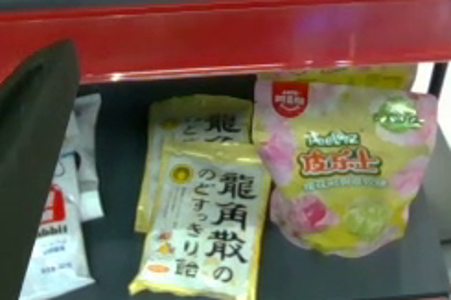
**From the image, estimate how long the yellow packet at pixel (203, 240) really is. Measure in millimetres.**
I'd say 176 millimeters.

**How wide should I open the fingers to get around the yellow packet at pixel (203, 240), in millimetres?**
Somewhere near 116 millimeters.

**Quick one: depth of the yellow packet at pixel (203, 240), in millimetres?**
653 millimeters, roughly.

